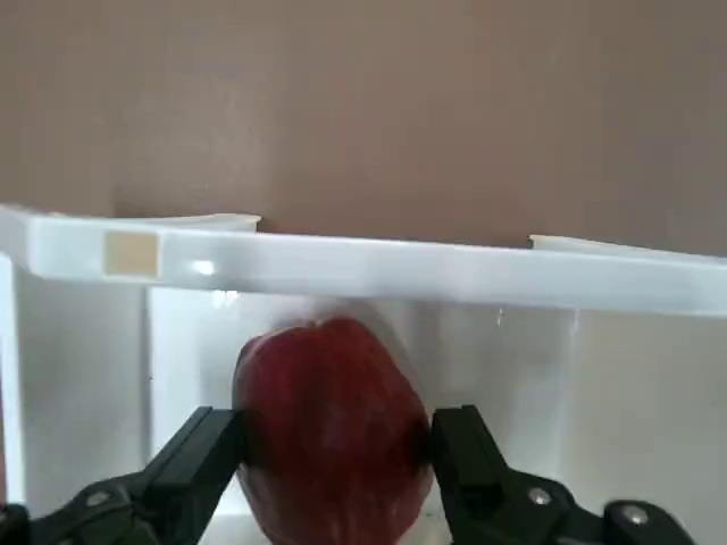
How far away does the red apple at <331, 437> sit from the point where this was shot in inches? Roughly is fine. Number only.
5
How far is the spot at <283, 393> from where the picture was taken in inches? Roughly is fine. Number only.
5
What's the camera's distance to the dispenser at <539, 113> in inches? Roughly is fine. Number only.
Dispenser not found.
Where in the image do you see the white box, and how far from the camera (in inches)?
<340, 267>, 3 inches
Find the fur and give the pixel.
Not in this picture.
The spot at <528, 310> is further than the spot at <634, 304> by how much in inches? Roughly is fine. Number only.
4
